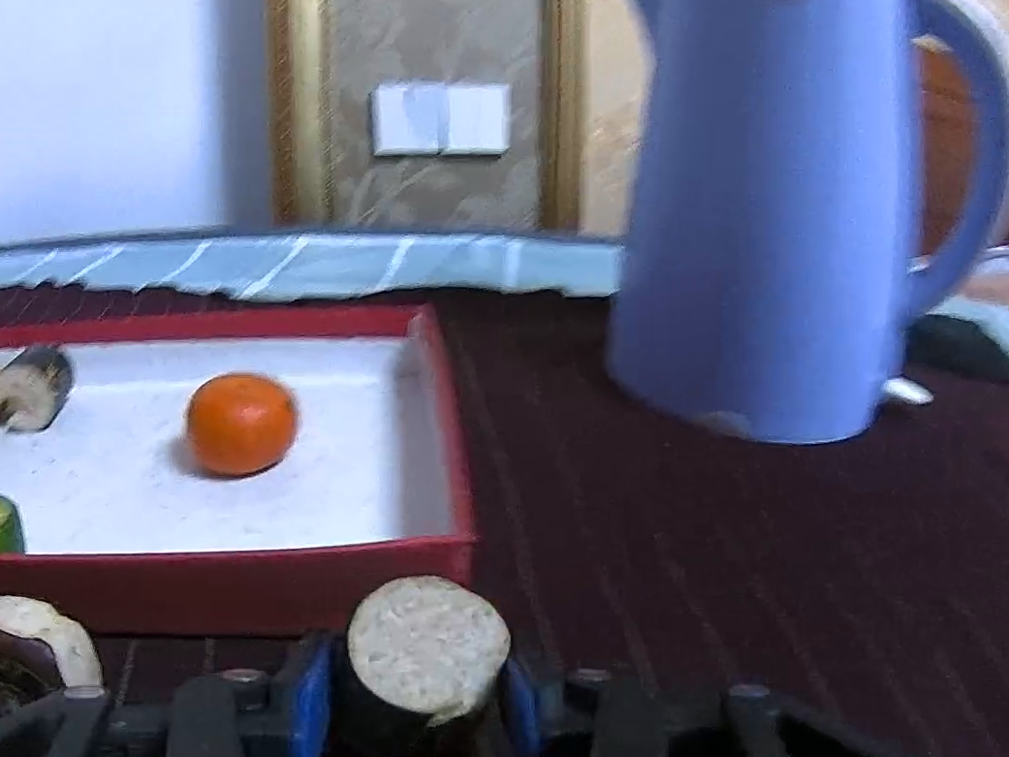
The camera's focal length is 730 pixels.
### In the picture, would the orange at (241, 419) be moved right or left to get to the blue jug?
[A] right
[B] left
[A]

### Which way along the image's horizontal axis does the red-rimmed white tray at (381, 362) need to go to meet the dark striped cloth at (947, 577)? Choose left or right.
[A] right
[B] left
[A]

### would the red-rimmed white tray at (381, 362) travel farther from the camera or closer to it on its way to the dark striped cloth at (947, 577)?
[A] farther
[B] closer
[B]

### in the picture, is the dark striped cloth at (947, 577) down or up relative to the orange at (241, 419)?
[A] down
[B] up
[A]

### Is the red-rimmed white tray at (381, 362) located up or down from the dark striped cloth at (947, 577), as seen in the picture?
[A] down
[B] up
[B]

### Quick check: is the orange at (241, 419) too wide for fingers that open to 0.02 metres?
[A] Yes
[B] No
[A]

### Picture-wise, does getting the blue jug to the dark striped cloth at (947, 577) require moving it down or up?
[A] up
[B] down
[B]

